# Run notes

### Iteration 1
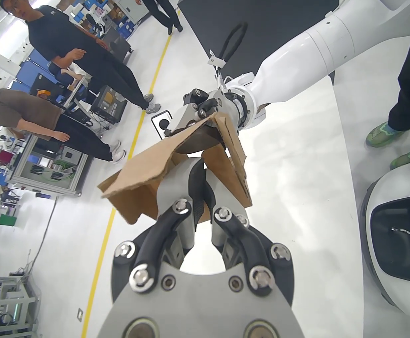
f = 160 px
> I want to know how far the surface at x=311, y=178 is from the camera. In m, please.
0.41 meters.
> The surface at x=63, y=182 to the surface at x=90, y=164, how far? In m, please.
Looks like 0.49 meters.
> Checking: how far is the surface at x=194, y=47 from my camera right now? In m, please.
2.32 meters from the camera.
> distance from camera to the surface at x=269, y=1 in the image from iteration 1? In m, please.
0.73 meters, roughly.
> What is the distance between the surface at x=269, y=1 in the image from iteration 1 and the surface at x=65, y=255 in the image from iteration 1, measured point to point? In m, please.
It's about 3.50 meters.

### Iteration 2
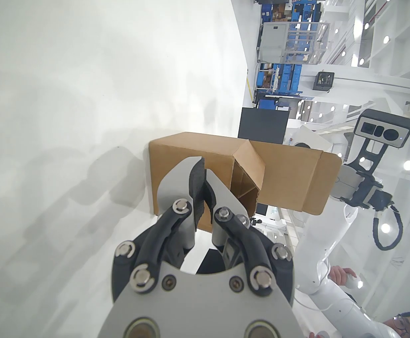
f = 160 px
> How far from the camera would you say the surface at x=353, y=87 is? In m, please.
6.38 meters.
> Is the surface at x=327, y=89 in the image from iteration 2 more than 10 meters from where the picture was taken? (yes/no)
no
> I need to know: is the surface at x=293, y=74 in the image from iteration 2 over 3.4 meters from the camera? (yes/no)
yes
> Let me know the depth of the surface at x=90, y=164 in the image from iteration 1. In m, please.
I'd estimate 2.71 meters.
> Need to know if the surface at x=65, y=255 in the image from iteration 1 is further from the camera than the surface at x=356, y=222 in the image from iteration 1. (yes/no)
yes
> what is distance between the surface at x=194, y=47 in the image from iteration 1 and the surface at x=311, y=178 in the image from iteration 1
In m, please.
The distance is about 2.67 meters.
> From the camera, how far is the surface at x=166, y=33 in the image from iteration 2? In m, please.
It's roughly 0.14 meters from the lens.
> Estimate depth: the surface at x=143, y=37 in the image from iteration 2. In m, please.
That's 0.12 meters.
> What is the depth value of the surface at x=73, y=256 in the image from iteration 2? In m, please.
Looks like 0.10 meters.
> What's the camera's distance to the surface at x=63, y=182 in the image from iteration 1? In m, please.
Roughly 2.37 meters.
